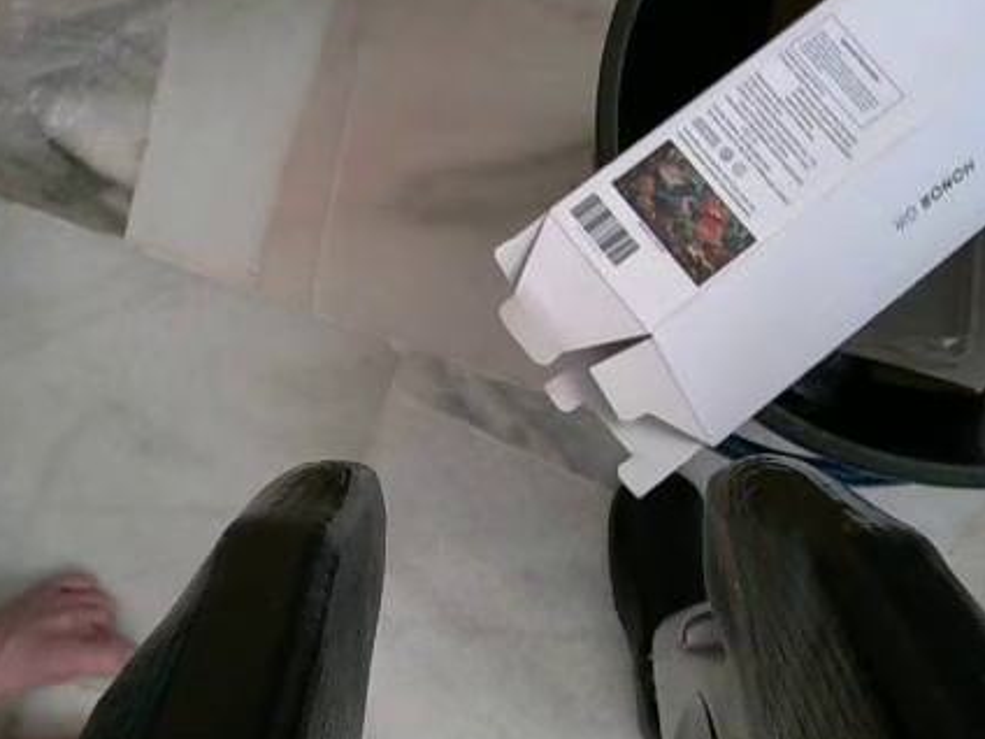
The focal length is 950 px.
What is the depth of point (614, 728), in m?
0.648
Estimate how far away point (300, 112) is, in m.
0.727
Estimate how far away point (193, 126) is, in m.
0.740
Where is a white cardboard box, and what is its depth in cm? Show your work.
Location: (772, 217)
Opposite edges: (797, 23), (965, 240)
Size in the image = √((965 - 797)² + (240 - 23)²) = 274 px
Physical size ≈ 10.5 cm
Depth = focal length × physical size / size in the image = 950 × 10.5 / 274 = 36.4 cm
